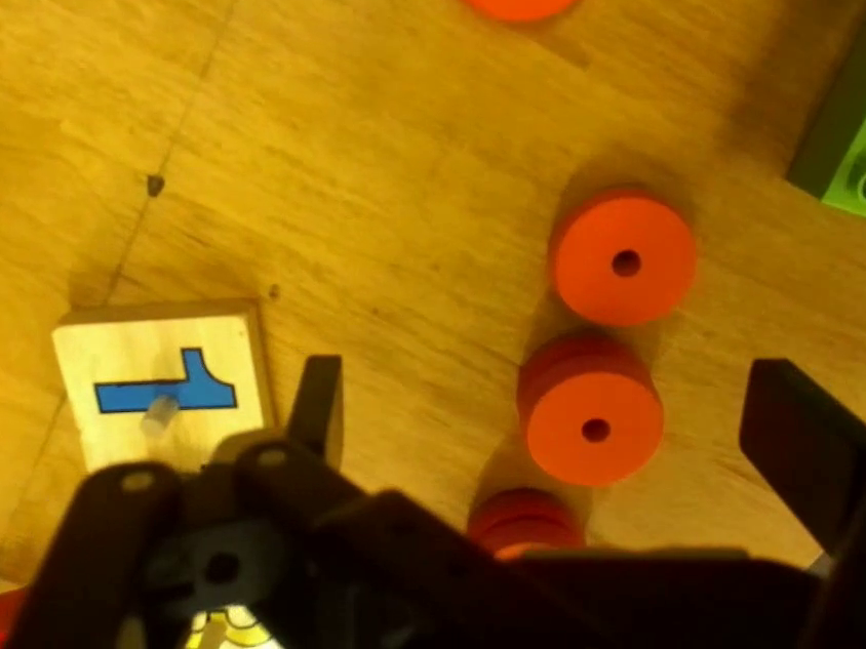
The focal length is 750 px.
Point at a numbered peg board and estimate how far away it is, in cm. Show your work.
Pixel: (149, 353)
Edge pixels: (68, 393), (265, 382)
Size in pixels = √((265 - 68)² + (393 - 382)²) = 197 px
Physical size ≈ 5.5 cm
Distance = focal length · physical size / size in pixels = 750 · 5.5 / 197 = 20.9 cm
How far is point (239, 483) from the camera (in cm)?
11.1
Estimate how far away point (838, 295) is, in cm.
20.2
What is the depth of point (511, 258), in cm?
20.2
